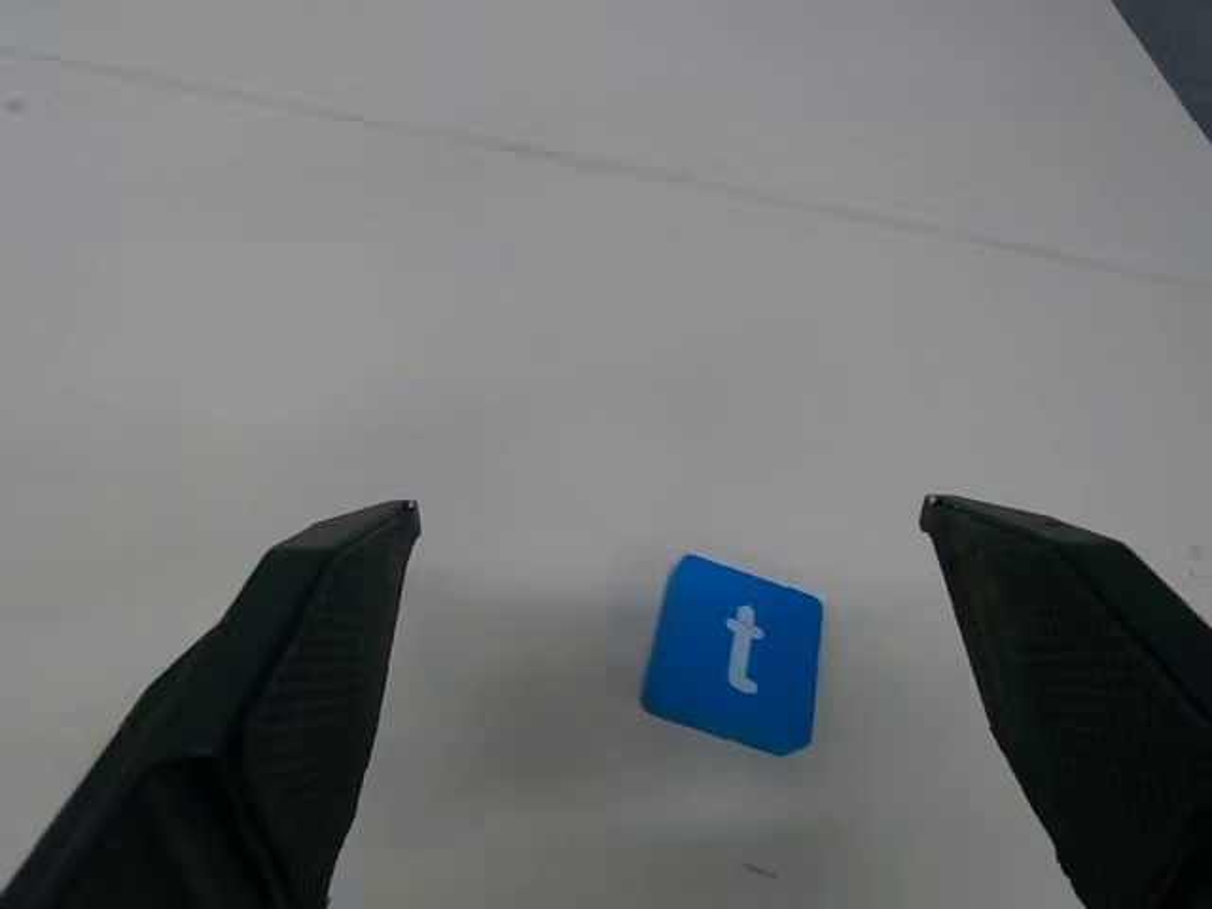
**Question:** From the camera, how far is the blue block, in mm? Return JSON.
**Answer:** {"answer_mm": 157}

**Question:** Does the blue block measure wider than 20 mm across? Return JSON.
**Answer:** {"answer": true}

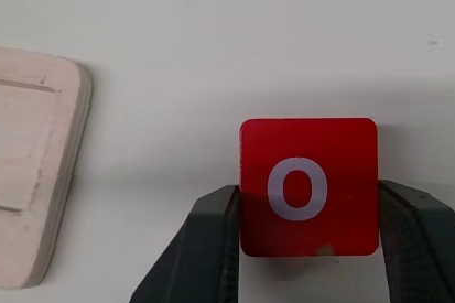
**Question:** From the camera, how far is the red square tile, in mm? Return JSON.
**Answer:** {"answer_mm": 97}

**Question:** Does the red square tile measure wider than 41 mm across? Return JSON.
**Answer:** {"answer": false}

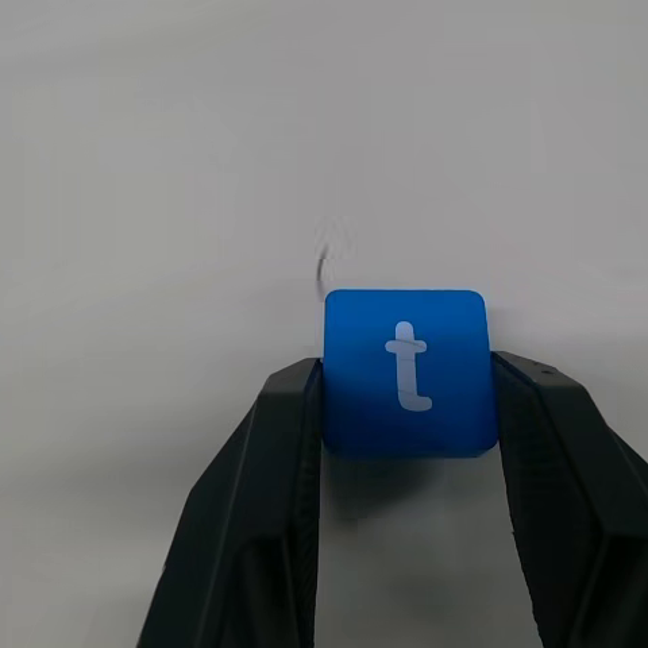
**Question:** From the camera, how far is the blue block, in mm? Return JSON.
**Answer:** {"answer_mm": 94}

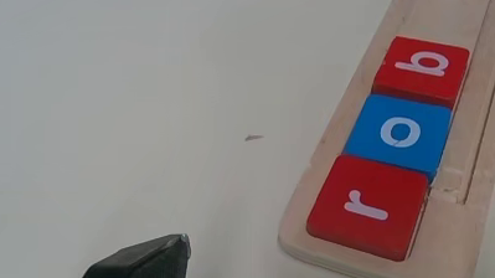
**Question:** From the camera, how far is the blue block, in mm? Return JSON.
**Answer:** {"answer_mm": 171}

